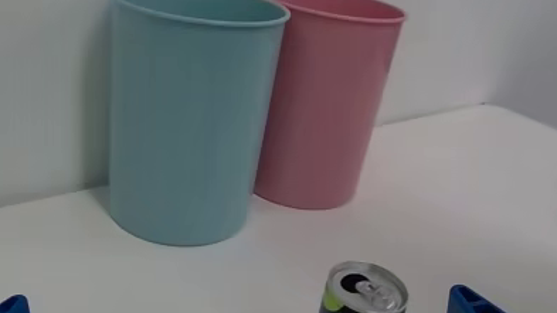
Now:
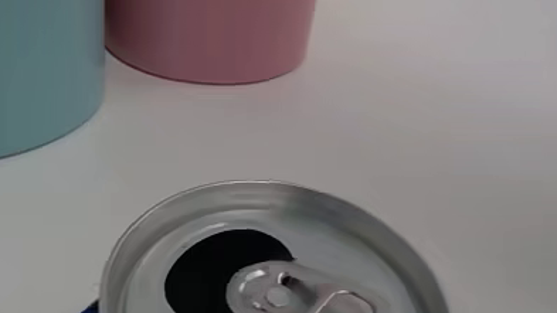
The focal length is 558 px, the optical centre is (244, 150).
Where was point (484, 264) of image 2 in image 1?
[446, 311]
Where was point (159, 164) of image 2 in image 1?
[284, 253]
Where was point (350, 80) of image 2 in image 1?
[383, 209]
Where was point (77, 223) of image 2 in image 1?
[251, 279]
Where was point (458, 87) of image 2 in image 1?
[447, 216]
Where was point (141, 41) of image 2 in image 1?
[266, 184]
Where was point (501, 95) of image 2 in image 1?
[473, 223]
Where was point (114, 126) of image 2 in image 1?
[257, 232]
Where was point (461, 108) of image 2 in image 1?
[447, 230]
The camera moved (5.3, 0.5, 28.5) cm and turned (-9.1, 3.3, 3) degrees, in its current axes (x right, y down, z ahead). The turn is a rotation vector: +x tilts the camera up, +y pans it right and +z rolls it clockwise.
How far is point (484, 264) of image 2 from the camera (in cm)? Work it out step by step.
Match in image 1: (446, 311)
Lens distortion: small
Corrected for the turn = (446, 311) rotated by (9.1, -3.3, -3) degrees = (410, 207)
Disparity in x = 410 - 484 = -74 px
Pixels from centre = 410 - 244 = 166 px
Depth = (focal length · move right - pixels from centre · move ahead) / disparity = (558 · 5.3 - 166 · 28.5) / (-74) = (2957.4 - 4731) / (-74) = -1773.6 / (-74) = 24.0 cm
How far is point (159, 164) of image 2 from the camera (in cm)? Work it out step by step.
Match in image 1: (284, 253)
Lens distortion: small
Corrected for the turn = (284, 253) rotated by (9.1, -3.3, -3) degrees = (254, 162)
Disparity in x = 254 - 159 = 95 px
Pixels from centre = 254 - 244 = 10 px
Depth = (focal length · move right - pixels from centre · move ahead) / disparity = (558 · 5.3 - 10 · 28.5) / 95 = (2957.4 - 285) / 95 = 2672.4 / 95 = 28.1 cm
